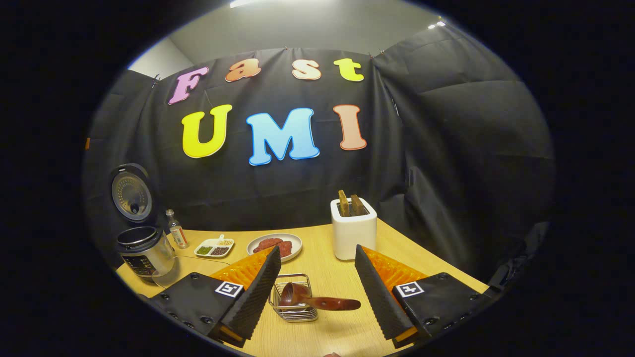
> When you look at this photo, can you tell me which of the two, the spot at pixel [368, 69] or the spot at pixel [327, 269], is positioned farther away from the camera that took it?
The spot at pixel [368, 69].
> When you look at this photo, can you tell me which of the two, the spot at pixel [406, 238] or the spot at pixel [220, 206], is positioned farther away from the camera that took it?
The spot at pixel [220, 206].
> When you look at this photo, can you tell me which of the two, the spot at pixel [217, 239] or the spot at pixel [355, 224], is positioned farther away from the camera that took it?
The spot at pixel [217, 239].
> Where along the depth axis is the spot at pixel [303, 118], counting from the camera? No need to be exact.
76 centimeters.
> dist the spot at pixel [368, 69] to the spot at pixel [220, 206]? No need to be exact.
141 centimeters.
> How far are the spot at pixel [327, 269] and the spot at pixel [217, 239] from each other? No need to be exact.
52 centimeters.
